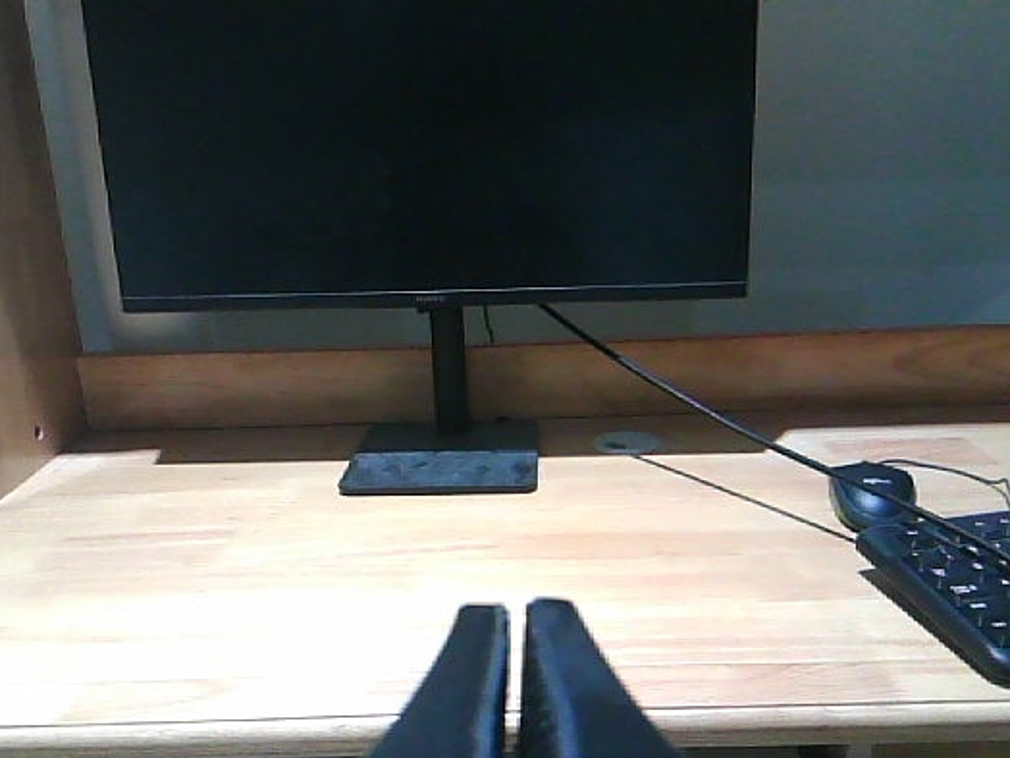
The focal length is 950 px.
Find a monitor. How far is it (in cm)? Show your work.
Pixel: (423, 145)
Edges: (114, 246), (748, 246)
Size in the image = 748 − 114 = 634 px
Actual size ≈ 53.9 cm
Depth = focal length × actual size / size in the image = 950 × 53.9 / 634 = 80.8 cm
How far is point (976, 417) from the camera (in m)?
0.970
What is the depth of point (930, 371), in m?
1.005
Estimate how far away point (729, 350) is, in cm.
99.7
